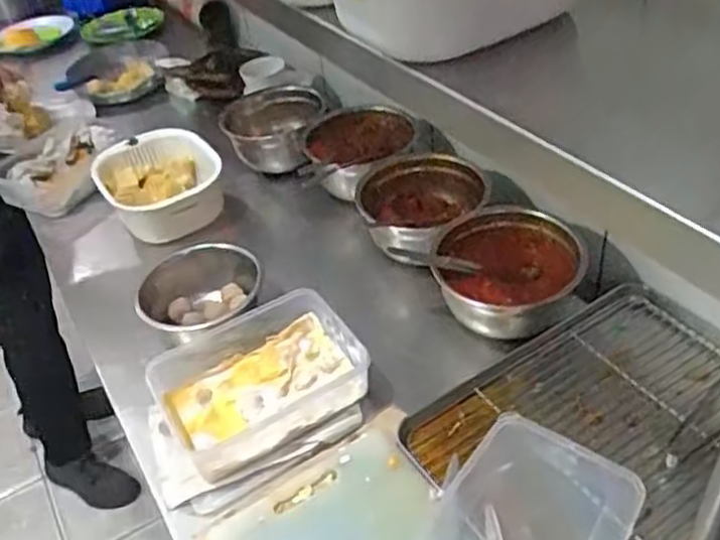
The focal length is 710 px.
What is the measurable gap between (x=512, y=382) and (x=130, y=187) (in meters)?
0.755

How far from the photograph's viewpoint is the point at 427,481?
0.780 m

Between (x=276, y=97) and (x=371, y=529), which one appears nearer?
(x=371, y=529)

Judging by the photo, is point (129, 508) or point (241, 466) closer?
point (241, 466)

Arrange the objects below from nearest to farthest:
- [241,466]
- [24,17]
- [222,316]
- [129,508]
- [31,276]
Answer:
[241,466]
[222,316]
[31,276]
[129,508]
[24,17]

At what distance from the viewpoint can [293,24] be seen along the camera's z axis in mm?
833

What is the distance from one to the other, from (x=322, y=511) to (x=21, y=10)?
1.867 m

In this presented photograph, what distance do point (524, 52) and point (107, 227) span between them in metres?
0.825

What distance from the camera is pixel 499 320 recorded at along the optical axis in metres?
0.880

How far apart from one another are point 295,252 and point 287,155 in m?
0.175

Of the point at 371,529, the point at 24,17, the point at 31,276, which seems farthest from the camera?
the point at 24,17

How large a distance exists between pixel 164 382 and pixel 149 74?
0.993 meters

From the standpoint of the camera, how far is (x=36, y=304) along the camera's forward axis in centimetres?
161.5

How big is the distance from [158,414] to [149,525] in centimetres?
100.8

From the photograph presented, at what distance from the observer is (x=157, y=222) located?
3.803ft

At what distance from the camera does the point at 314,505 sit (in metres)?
0.780

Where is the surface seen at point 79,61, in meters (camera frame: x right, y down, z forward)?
(-0.695, -0.515, 1.768)

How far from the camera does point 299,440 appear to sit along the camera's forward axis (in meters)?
0.841

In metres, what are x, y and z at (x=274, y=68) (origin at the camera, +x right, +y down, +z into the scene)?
(-0.175, -0.413, 1.460)

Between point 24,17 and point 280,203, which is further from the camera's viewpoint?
point 24,17

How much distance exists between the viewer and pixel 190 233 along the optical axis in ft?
3.913

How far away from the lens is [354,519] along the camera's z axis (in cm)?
75.6

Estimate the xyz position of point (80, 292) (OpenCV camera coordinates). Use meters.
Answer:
(-0.493, 0.040, 1.259)
